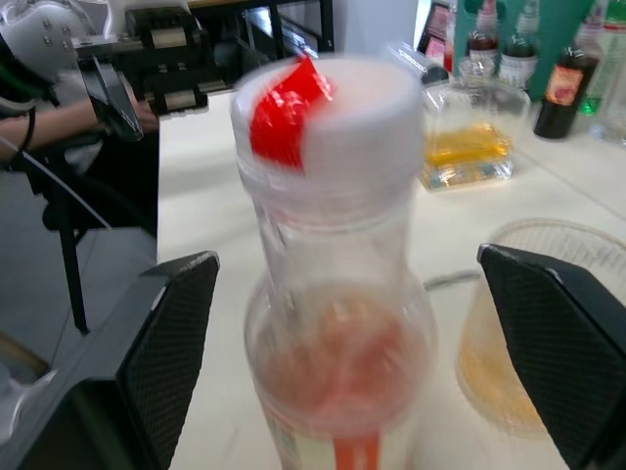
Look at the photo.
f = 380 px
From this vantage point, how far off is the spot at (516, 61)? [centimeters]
44.2
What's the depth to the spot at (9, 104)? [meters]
0.306
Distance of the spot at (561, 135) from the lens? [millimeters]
436
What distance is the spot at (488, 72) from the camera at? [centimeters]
35.8
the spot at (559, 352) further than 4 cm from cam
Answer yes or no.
Yes.
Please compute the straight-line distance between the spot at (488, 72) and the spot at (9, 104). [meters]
0.419
